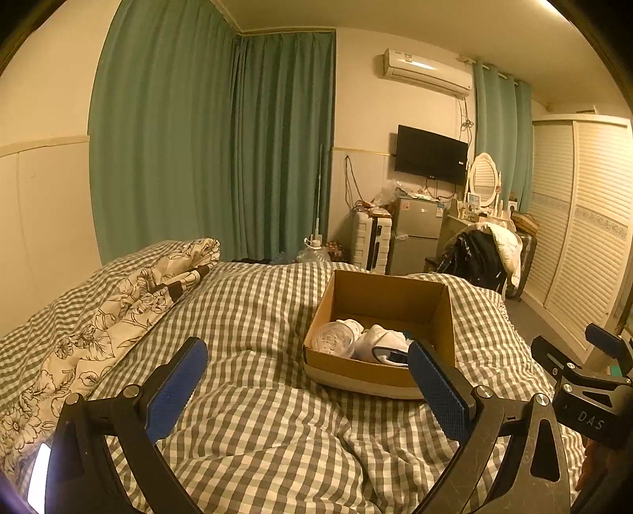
Prompt: Okay, how far behind the point at (322, 452) does the point at (515, 292) sit in m? Round it.
Response: Roughly 1.6 metres

Prompt: Hey, which is nearer the camera, the point at (372, 451) or the point at (506, 207)?
Response: The point at (372, 451)

Prompt: Between the point at (339, 284) and the point at (322, 452), what's the distance in m? Round it.
Response: Roughly 0.3 metres

Prompt: Of the point at (339, 284) and the point at (469, 122), which lies nearer to the camera?
Response: The point at (339, 284)

